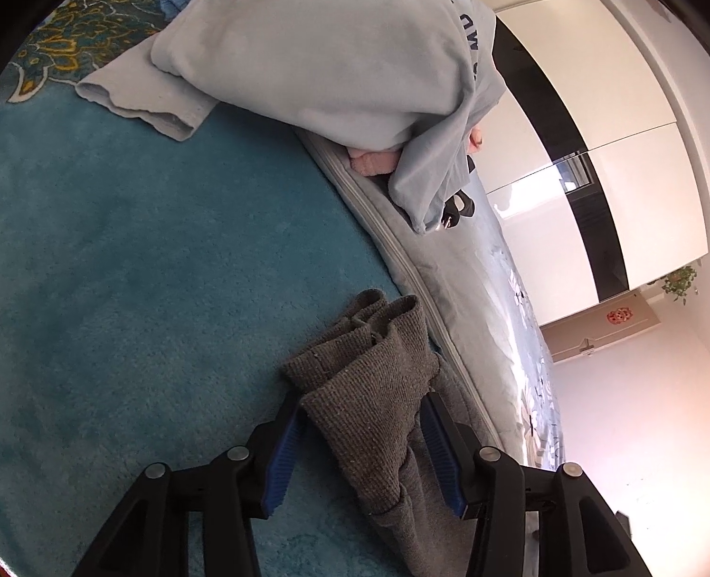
> How far from the camera would you say the spot at (115,295) is?
About 7.4 cm.
> From the camera, how far is the spot at (126,380)?
About 6.7 cm.
> Quick check: how far is the spot at (126,380) from the spot at (115,295)?
About 2.9 cm.
